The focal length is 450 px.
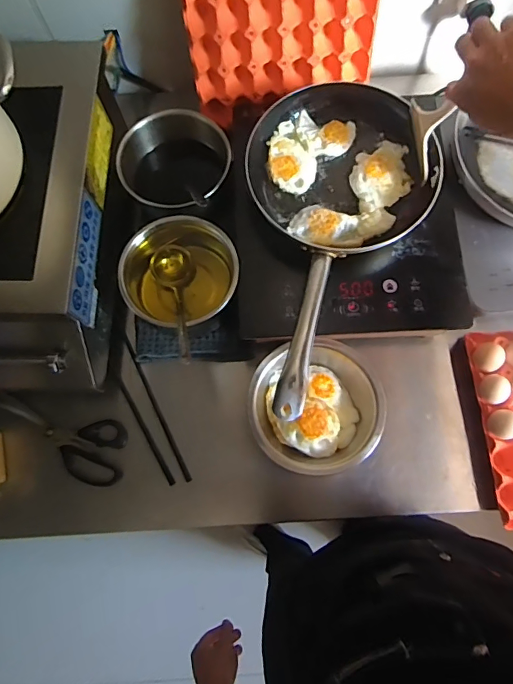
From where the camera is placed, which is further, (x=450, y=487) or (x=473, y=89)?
(x=450, y=487)

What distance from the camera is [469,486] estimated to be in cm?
68.9

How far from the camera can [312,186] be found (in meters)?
0.700

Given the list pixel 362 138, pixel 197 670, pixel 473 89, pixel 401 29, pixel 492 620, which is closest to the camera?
pixel 492 620

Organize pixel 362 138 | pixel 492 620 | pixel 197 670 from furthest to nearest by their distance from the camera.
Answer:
pixel 362 138, pixel 197 670, pixel 492 620

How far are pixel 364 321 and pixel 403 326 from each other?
0.186ft

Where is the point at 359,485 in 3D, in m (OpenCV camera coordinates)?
(0.155, 0.216, 0.680)

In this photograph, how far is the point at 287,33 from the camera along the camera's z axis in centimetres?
70.8

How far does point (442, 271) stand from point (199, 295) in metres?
0.375

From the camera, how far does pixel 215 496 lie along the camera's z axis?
700 millimetres

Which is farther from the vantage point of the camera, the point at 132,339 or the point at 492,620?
the point at 132,339

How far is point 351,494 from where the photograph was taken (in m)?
0.693

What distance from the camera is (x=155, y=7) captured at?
0.747 m

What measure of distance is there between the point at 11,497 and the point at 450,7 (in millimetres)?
1040

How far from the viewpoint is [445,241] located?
680 millimetres

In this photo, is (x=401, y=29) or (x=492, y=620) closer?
(x=492, y=620)

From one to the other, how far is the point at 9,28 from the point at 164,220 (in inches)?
19.15

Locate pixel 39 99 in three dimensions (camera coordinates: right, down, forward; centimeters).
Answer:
(-40.3, -45.0, 83.9)

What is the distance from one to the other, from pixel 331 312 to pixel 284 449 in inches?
8.41

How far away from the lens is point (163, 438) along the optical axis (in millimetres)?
706

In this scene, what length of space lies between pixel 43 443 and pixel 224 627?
39.7 centimetres

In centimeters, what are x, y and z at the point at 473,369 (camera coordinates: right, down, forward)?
(33.0, 4.1, 68.6)

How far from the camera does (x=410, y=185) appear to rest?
695 mm
